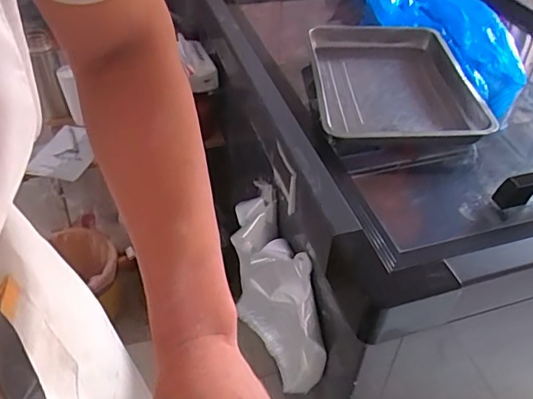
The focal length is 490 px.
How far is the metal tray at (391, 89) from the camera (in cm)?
90.9
